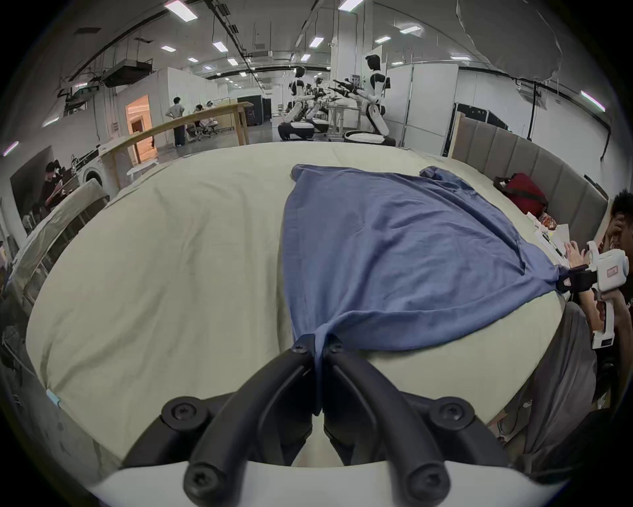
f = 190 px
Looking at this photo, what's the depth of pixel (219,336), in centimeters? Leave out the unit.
15.0
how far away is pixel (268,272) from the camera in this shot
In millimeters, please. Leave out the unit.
209
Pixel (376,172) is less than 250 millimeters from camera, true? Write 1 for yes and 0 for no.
0
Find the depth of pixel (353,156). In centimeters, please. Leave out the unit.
64.8
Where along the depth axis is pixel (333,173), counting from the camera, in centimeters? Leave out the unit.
42.8
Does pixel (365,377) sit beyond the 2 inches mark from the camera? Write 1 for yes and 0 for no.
1
